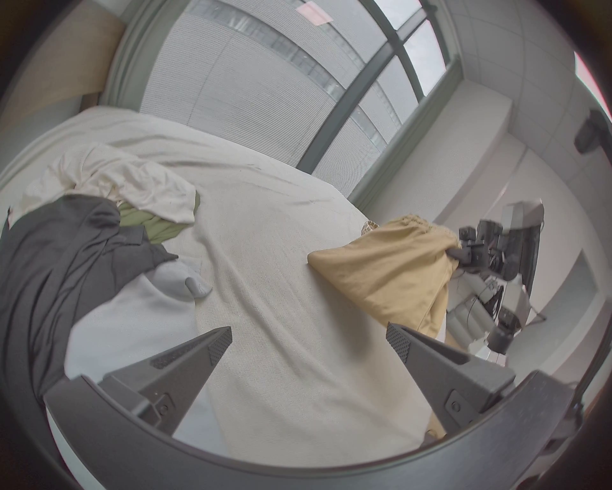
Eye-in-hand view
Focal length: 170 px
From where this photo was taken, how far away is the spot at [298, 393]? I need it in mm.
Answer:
about 153 millimetres
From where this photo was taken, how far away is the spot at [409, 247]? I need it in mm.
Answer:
about 258 millimetres
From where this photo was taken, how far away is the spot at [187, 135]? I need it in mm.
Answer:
about 551 millimetres
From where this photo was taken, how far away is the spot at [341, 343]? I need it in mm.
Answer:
about 244 millimetres
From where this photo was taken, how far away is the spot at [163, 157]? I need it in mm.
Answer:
about 326 millimetres
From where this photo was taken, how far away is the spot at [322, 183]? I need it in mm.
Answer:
about 1372 millimetres
